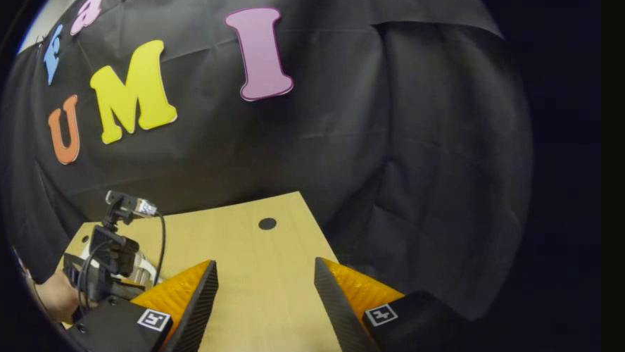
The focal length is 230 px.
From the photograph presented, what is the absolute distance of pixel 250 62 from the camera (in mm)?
578

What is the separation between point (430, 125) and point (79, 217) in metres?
1.468

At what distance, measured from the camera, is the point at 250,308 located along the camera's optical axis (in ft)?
1.369

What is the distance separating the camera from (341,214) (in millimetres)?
992

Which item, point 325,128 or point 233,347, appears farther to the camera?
point 325,128

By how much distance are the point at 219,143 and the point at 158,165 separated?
23.0 cm

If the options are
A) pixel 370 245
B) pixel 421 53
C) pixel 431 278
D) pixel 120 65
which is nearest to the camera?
pixel 120 65

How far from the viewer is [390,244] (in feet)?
3.405

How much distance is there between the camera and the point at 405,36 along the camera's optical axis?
614 millimetres

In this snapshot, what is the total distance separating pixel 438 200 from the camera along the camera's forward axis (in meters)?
0.776

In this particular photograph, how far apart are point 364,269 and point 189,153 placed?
109.9cm

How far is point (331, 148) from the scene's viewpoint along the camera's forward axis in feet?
2.693

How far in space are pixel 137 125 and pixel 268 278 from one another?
0.661m

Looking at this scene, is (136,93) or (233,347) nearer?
(233,347)

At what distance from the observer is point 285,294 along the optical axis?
459 millimetres

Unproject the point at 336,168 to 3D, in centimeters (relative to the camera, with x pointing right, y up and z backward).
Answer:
(9.3, 3.3, -86.7)

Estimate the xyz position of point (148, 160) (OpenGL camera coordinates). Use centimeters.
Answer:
(-53.9, 6.3, -62.6)

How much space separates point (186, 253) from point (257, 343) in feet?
1.261

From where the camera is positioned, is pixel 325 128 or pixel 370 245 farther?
pixel 370 245

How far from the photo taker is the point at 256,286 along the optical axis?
1.567 feet

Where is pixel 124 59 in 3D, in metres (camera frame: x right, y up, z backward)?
(-0.553, 0.434, -0.452)

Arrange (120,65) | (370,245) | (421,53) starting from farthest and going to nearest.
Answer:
(370,245) → (421,53) → (120,65)

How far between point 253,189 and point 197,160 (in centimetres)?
23.0
